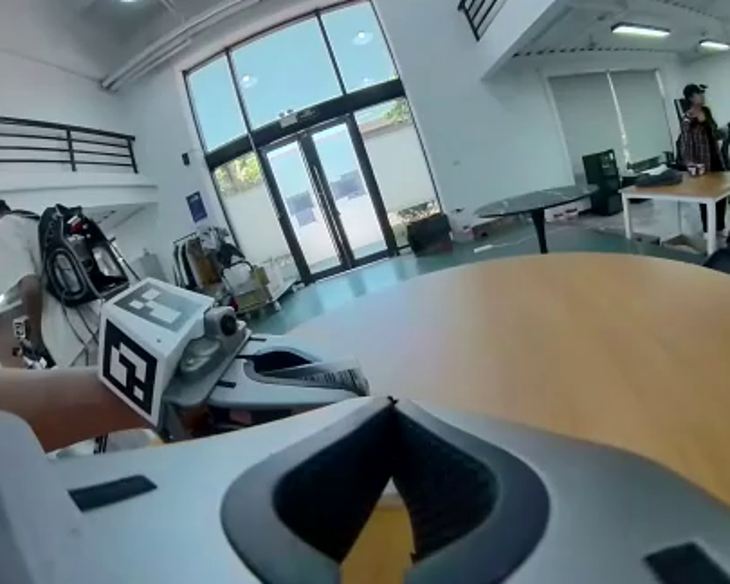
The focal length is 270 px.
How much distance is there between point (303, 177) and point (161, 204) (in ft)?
8.19

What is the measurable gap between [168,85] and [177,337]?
560.2cm

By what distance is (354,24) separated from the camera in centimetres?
307.1

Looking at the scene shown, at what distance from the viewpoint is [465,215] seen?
11.551ft

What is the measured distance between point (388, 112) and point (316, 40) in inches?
65.16

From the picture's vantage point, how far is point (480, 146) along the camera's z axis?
3387mm

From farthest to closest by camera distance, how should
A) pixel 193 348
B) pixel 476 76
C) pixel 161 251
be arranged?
pixel 161 251 > pixel 476 76 > pixel 193 348

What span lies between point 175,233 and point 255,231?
4.533ft

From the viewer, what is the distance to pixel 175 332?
17.1 cm

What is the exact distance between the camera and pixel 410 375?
1.222 feet

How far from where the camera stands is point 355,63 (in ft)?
10.83

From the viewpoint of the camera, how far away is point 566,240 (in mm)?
2582

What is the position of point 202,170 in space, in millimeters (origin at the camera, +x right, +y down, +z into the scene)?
(-2595, -1857, 3793)

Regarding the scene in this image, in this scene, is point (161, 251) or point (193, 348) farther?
point (161, 251)

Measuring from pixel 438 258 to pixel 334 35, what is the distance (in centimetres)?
375.9

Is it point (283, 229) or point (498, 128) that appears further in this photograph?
point (283, 229)

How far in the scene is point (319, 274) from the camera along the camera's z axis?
14.448 feet

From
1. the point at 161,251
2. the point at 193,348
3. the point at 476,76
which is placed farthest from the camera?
the point at 161,251

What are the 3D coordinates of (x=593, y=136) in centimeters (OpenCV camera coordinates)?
(369.7, -252.0, 313.2)

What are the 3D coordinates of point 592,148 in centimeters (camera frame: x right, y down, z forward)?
(366.5, -230.9, 320.4)

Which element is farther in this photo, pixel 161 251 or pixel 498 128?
pixel 161 251

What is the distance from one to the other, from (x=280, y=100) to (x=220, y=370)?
4.65 m

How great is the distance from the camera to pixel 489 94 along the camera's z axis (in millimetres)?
3103
